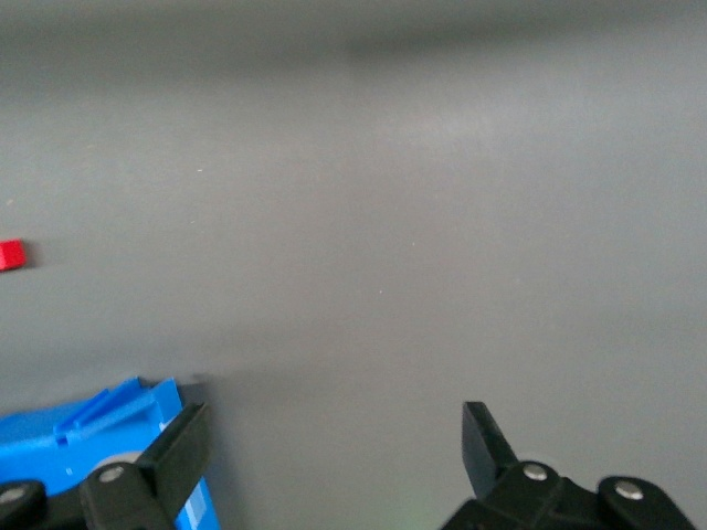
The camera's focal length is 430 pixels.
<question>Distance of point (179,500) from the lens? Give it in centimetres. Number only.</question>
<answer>12.5</answer>
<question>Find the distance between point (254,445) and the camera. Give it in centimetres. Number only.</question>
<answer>63.3</answer>
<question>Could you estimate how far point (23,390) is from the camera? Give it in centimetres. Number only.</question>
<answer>61.4</answer>
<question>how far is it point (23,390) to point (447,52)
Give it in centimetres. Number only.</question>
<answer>75.4</answer>
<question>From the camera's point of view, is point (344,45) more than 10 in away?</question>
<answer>Yes.</answer>
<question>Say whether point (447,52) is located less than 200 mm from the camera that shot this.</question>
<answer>No.</answer>
